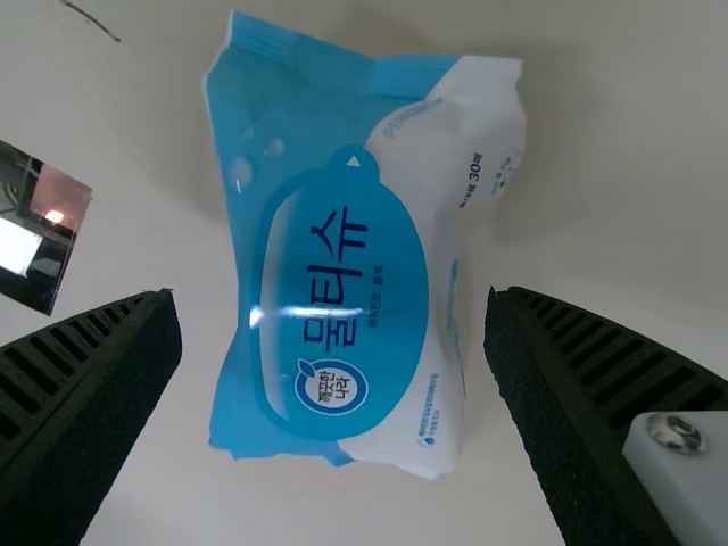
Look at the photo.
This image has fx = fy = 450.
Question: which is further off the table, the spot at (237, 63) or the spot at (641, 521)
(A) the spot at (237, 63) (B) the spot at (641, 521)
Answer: (B) the spot at (641, 521)

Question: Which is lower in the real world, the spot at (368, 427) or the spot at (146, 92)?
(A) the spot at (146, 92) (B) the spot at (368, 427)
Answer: (A) the spot at (146, 92)

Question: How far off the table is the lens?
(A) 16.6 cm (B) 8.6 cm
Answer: (A) 16.6 cm

